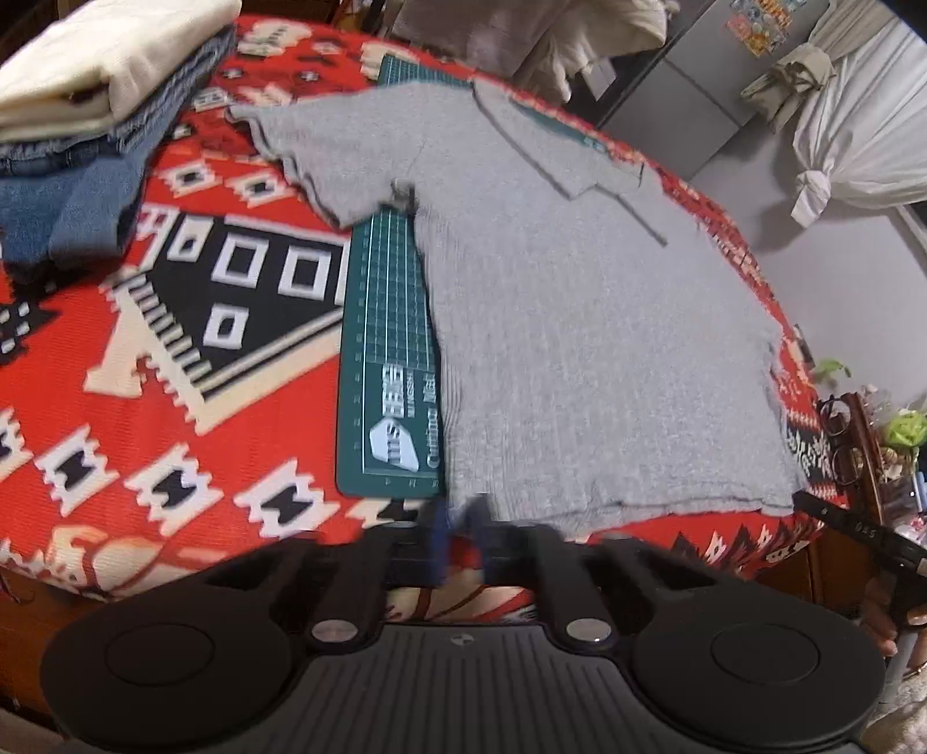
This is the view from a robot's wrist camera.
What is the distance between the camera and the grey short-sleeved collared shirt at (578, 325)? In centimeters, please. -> 25.7 centimeters.
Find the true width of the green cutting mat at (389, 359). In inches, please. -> 1.8 inches.
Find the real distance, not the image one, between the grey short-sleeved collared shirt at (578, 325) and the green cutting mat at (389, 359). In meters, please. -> 0.128 meters.
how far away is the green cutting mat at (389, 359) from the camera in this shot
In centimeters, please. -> 18.9 centimeters.
